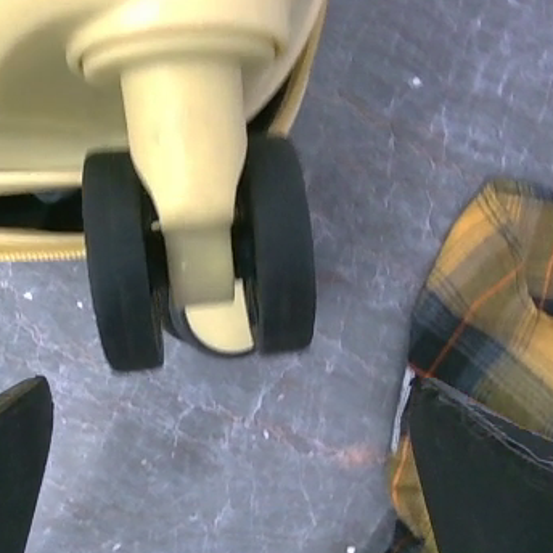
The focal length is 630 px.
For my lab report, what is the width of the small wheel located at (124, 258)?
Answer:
1.6 cm
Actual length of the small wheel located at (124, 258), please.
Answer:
4.9 cm
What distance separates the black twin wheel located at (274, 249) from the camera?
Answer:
13.3 cm
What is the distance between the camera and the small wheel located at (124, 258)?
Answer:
12.9 cm
